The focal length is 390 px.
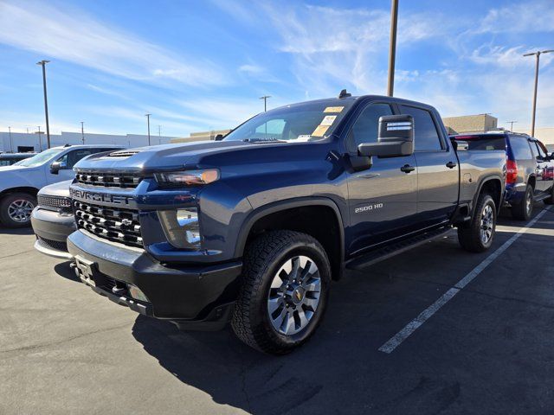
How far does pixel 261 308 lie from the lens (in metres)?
2.65

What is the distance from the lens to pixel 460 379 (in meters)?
2.60

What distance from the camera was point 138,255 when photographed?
2484 mm

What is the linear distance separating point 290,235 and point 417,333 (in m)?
1.42

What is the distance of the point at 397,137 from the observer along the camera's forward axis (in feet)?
10.6

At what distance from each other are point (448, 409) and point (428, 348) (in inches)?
28.4

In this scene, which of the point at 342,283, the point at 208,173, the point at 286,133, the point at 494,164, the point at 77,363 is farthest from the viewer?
the point at 494,164

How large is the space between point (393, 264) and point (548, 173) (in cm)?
744

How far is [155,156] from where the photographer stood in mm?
2561

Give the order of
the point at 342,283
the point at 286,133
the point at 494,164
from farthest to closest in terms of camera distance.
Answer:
the point at 494,164 → the point at 342,283 → the point at 286,133

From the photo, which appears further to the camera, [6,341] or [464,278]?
[464,278]

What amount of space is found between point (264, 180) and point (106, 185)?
45.6 inches

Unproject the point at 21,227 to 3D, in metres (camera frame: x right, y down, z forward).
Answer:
(-5.56, 0.44, 8.55)

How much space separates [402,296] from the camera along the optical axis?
4.12 m

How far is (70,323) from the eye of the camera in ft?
11.8

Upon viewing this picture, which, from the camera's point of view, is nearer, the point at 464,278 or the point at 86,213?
the point at 86,213

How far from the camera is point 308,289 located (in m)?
3.04

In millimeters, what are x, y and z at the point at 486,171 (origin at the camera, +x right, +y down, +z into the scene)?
(2953, -507, 5551)

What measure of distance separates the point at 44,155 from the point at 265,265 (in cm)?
837

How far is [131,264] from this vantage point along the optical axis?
242cm

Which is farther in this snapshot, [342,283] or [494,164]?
[494,164]

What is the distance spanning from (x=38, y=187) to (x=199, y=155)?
7.45m

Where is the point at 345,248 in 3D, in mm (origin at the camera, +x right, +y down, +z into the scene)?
(591, 353, 3375)
